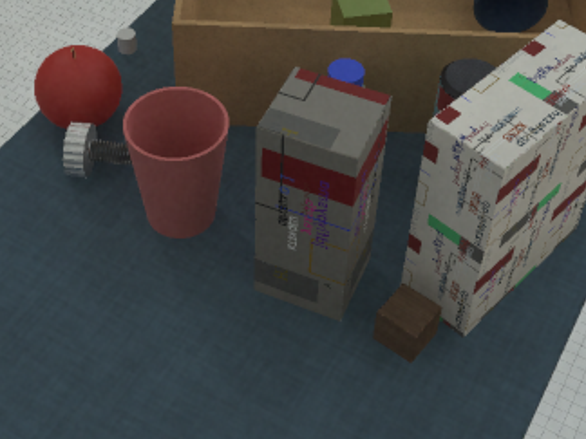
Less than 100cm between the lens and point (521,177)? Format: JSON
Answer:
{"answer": true}
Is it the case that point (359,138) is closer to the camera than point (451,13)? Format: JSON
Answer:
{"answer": true}
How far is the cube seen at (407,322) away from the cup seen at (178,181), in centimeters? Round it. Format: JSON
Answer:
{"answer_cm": 21}
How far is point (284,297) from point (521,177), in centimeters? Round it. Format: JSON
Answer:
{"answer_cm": 23}
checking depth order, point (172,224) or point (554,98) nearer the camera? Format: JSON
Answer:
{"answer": "point (554,98)"}
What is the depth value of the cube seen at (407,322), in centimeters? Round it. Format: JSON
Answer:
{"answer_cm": 83}
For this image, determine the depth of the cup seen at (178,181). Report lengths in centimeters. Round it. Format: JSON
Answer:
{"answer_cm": 86}
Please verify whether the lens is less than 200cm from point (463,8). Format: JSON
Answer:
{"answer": true}
